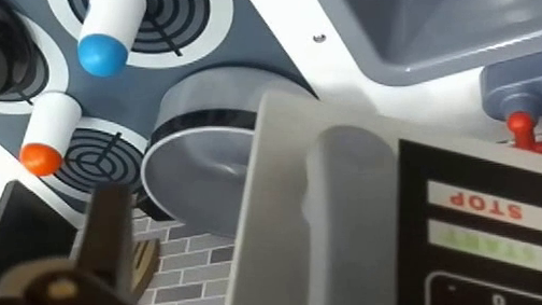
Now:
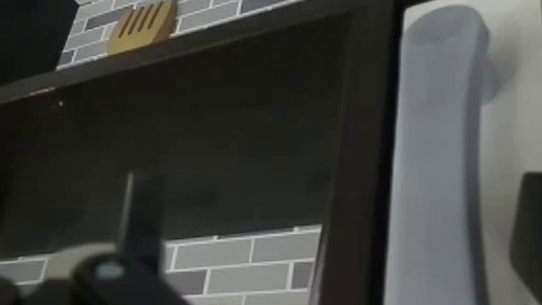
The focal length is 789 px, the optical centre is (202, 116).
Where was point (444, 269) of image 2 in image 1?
out of view
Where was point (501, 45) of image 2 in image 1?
out of view
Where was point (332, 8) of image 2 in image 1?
out of view
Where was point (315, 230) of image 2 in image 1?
out of view
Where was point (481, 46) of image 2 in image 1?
out of view
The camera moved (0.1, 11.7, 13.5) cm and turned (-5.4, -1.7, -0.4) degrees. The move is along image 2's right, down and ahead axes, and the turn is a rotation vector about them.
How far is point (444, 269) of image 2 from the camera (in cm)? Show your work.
Same point in image 1: out of view, so can't triangulate
Estimated depth ≈ 15.0 cm
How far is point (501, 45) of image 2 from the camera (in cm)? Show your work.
Same point in image 1: out of view, so can't triangulate
Estimated depth ≈ 20.1 cm
